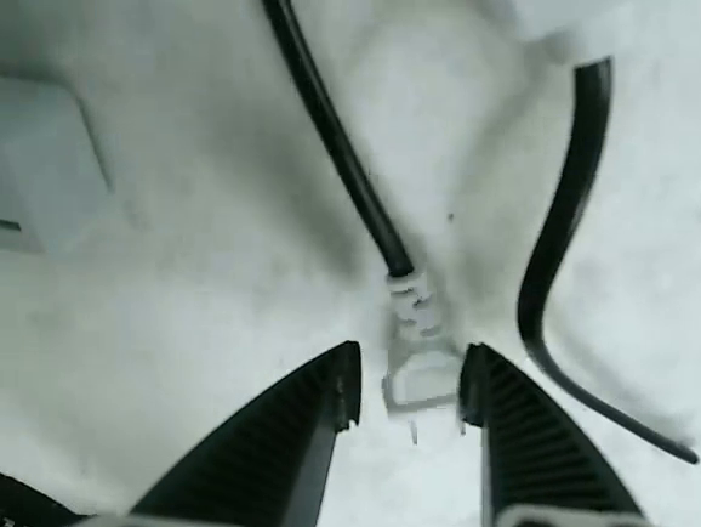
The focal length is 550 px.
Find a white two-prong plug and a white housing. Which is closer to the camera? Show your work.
White two-prong plug: at (421, 366), depth: about 12.8 cm
White housing: at (43, 170), depth: about 10.0 cm
Depths: 10.0 < 12.8
Closer to the camera: white housing
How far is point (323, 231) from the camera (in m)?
0.117
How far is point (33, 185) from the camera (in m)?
0.098
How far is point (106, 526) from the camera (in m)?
0.074
